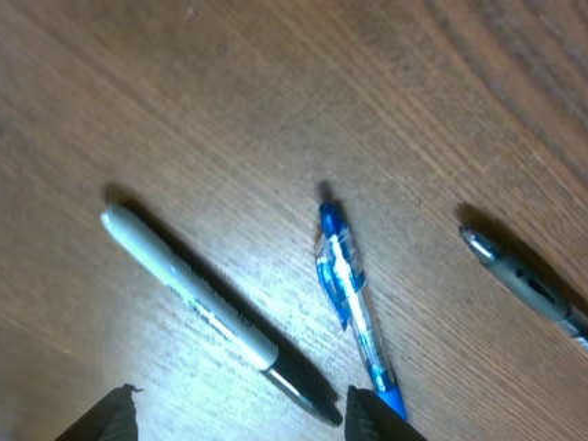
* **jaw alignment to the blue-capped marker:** 1.3 inches right / 0.0 inches up
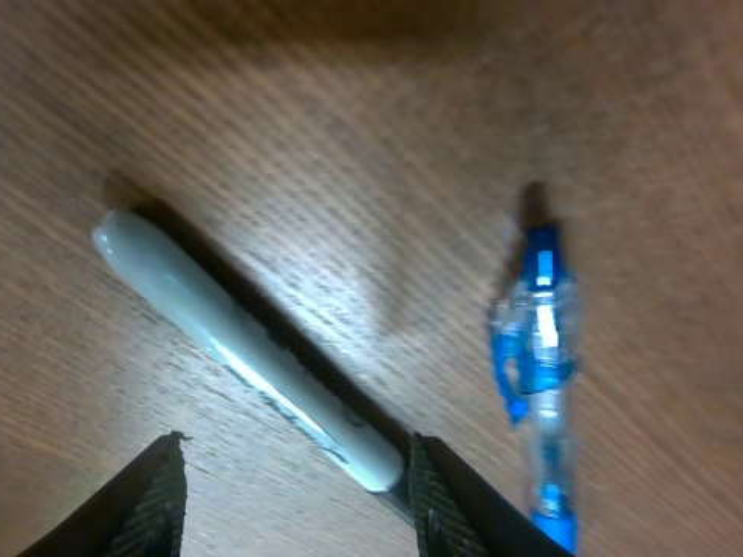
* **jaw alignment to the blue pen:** 1.7 inches right / 1.0 inches up
